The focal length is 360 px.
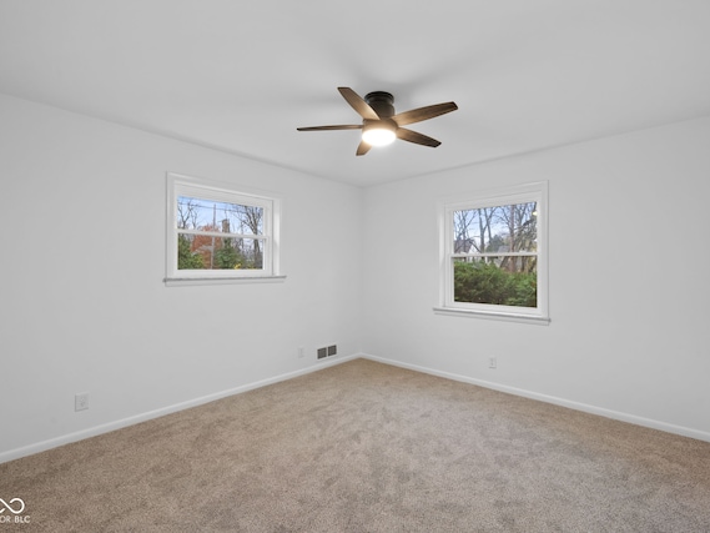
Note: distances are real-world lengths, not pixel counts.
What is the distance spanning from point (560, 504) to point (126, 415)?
3155 mm

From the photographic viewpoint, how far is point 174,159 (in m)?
3.31

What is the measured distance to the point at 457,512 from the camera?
189cm

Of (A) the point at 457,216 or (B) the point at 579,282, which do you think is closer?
(B) the point at 579,282

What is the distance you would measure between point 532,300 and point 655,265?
1.09 metres

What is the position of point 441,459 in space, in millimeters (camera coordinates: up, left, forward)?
(-1290, -579, 2395)

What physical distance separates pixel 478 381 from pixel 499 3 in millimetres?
3374

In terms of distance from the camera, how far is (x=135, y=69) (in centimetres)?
216

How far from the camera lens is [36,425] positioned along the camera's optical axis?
2.62 meters

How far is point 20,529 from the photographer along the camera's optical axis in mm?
1870

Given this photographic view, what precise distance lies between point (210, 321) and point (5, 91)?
7.13 ft

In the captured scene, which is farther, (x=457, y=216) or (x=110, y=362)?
(x=457, y=216)

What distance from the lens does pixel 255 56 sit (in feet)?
6.53

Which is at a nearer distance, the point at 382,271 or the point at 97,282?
the point at 97,282

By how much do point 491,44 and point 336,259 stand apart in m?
3.26

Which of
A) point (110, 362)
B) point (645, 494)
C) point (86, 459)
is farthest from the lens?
point (110, 362)

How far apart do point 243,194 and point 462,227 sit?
2.46 m

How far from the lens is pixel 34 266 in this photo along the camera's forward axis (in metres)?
2.63

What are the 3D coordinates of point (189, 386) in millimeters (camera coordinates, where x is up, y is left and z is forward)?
(-1097, 1510, 3398)

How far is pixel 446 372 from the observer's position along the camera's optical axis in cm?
413

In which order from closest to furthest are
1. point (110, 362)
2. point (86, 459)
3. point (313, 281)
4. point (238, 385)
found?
1. point (86, 459)
2. point (110, 362)
3. point (238, 385)
4. point (313, 281)

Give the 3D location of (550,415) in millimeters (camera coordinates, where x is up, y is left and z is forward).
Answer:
(-1284, -1699, 3058)

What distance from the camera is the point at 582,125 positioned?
9.12 feet
